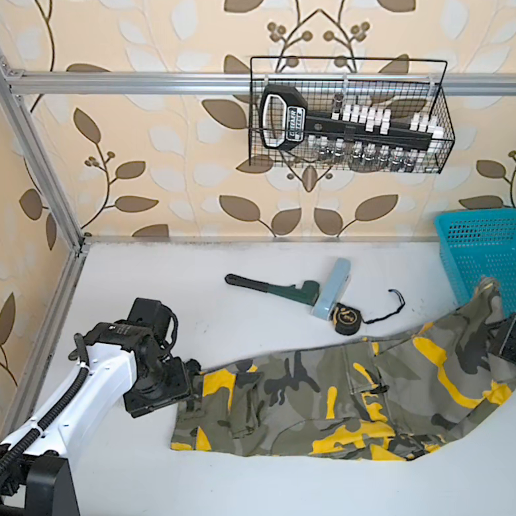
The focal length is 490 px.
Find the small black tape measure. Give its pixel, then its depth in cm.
(346, 320), 103.9 cm
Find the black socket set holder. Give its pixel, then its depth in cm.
(285, 122), 86.6 cm
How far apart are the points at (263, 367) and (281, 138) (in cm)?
44.0
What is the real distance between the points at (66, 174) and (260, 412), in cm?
70.4
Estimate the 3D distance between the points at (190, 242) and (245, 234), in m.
0.142
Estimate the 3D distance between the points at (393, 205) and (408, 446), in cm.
58.4
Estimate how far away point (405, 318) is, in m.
1.091
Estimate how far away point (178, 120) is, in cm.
101.6
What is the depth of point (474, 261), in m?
1.185
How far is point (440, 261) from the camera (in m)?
1.188
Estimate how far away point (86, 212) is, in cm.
121.1
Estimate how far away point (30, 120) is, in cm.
101.2
